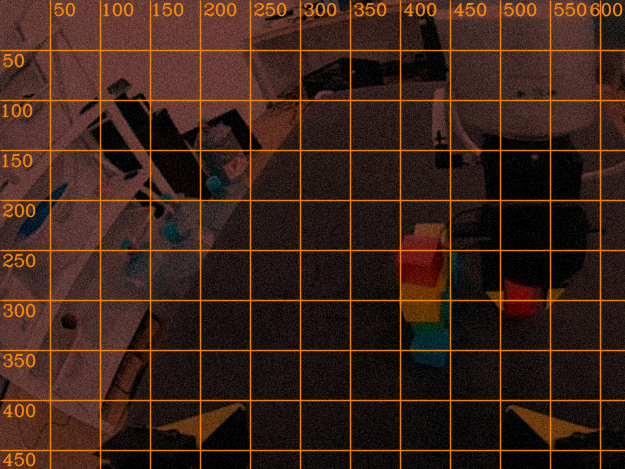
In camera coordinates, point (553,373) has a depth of 10.0 inches.
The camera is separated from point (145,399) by 16.3 inches.
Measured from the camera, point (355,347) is 14.1 inches away.
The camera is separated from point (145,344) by 61.2 inches.
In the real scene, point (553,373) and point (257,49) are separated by 129.7 inches, point to point.
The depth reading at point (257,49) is 113.7 inches.
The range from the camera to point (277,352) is 15.4 inches.
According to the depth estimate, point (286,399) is 13.6 inches from the camera.
